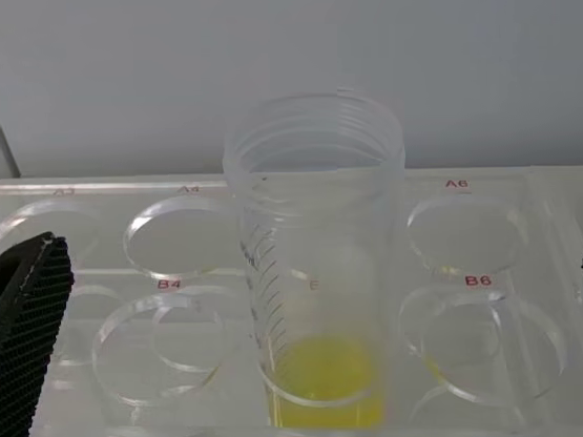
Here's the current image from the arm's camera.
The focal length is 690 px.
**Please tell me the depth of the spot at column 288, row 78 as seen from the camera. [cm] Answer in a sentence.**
The spot at column 288, row 78 sits 29.7 cm from the camera.

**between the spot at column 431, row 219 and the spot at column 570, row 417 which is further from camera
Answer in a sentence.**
Of the two, the spot at column 431, row 219 and the spot at column 570, row 417, the farther is the spot at column 570, row 417.

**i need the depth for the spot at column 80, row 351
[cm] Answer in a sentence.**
From where the picture was taken, the spot at column 80, row 351 is about 22.8 cm away.

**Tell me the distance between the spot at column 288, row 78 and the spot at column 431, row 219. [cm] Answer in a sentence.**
The spot at column 288, row 78 and the spot at column 431, row 219 are 13.6 cm apart.

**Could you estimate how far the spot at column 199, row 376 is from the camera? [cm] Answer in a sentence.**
The spot at column 199, row 376 appears at a camera distance of 21.8 cm.

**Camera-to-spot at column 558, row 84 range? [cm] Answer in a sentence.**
In this image, the depth of the spot at column 558, row 84 is roughly 29.8 cm.

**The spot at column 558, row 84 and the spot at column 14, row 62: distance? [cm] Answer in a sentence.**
The estimated distance from the spot at column 14, row 62 to the spot at column 558, row 84 is 23.1 cm.

